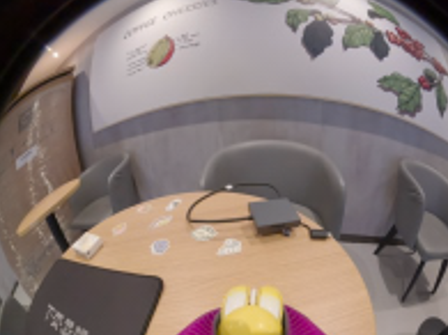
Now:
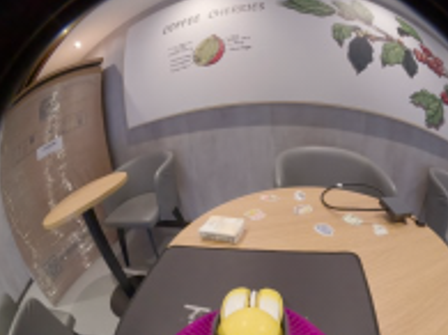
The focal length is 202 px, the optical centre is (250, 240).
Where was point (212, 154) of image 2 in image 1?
[165, 154]
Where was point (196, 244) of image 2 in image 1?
[72, 258]
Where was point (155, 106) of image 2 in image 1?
[114, 110]
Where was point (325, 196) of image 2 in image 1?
[199, 203]
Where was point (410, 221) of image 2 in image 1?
[300, 231]
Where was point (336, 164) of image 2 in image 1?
[282, 158]
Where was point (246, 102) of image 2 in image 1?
[194, 99]
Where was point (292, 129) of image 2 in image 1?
[241, 124]
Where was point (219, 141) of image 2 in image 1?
[170, 140]
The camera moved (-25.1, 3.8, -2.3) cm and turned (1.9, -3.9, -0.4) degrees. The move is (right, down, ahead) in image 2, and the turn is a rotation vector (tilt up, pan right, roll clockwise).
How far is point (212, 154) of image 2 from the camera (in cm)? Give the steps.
Same point in image 1: (165, 154)
Lens distortion: too large to triangulate
Estimated depth ≈ 136.3 cm
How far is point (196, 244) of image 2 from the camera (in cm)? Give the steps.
Same point in image 1: (72, 258)
Lens distortion: too large to triangulate
Estimated depth ≈ 32.0 cm
